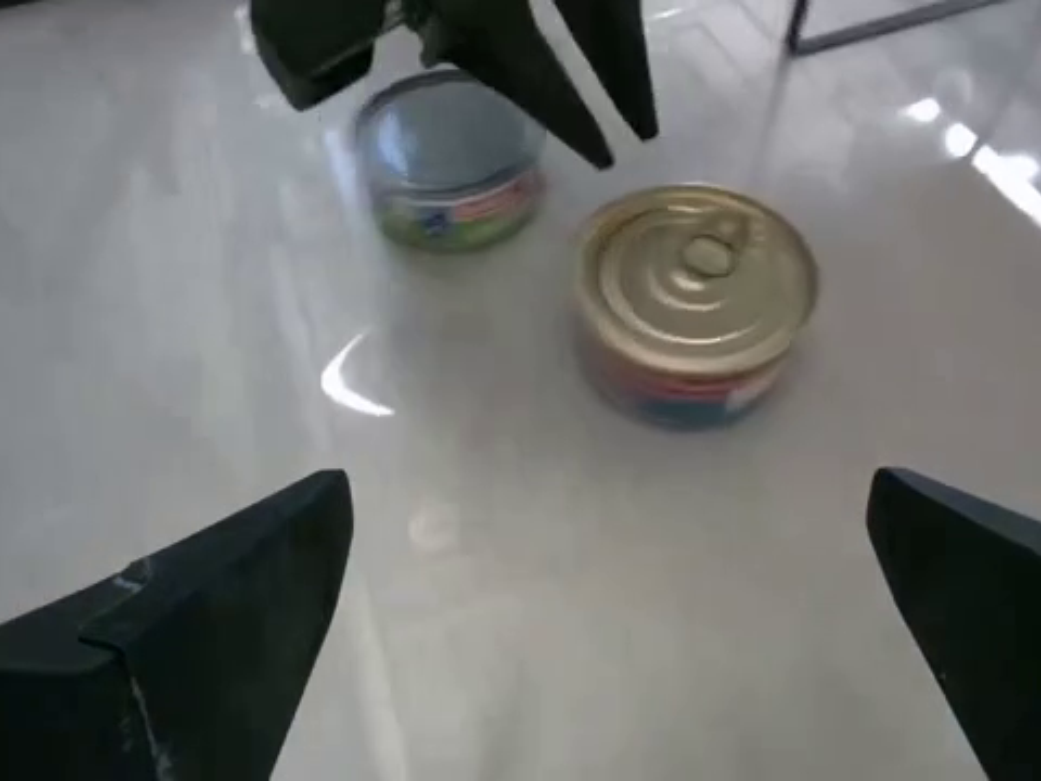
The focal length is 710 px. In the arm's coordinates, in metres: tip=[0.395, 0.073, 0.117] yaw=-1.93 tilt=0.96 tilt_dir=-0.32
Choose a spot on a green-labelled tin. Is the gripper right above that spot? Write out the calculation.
Green-labelled tin: pixel (445, 161)
Going straight down, the gripper lands at: (618, 688)
Gap right in the picture ≈ -0.064 m
Gap up in the picture ≈ 0.202 m
Picture right, in the arm's axes = (cos(yaw), sin(yaw)) = (cos(-1.93), sin(-1.93)) = (-0.352, -0.936)
Picture up, in the arm's axes = (-sin(yaw), cos(yaw)) = (0.936, -0.352)
Move = gap right * picture right + gap up * picture up = -0.064 * (-0.352, -0.936) + 0.202 * (0.936, -0.352) = (0.212, -0.011) m
Target = tip + move = (0.395, 0.073) + (0.212, -0.011) = (0.607, 0.062) m
Length of the move = sqrt(0.212^2 + (-0.011)^2) = 0.212 m
Lined up (within 0.02 m)? 0.212 >= 0.02, so no
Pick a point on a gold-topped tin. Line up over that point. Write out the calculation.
Gold-topped tin: pixel (699, 293)
Going straight down, the gripper lands at: (618, 688)
Gap right in the picture ≈ 0.033 m
Gap up in the picture ≈ 0.118 m
Picture right, in the arm's axes = (cos(yaw), sin(yaw)) = (cos(-1.93), sin(-1.93)) = (-0.352, -0.936)
Picture up, in the arm's axes = (-sin(yaw), cos(yaw)) = (0.936, -0.352)
Move = gap right * picture right + gap up * picture up = 0.033 * (-0.352, -0.936) + 0.118 * (0.936, -0.352) = (0.099, -0.072) m
Target = tip + move = (0.395, 0.073) + (0.099, -0.072) = (0.494, 0.001) m
Length of the move = sqrt(0.099^2 + (-0.072)^2) = 0.122 m
Lined up before the move (within 0.02 m)? 0.122 >= 0.02, so no
